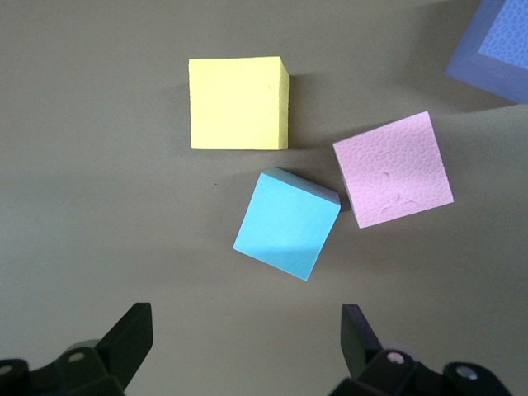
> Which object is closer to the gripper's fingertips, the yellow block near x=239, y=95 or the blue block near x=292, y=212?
blue block
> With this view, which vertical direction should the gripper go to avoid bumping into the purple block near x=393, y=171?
down
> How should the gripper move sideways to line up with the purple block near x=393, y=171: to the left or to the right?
right
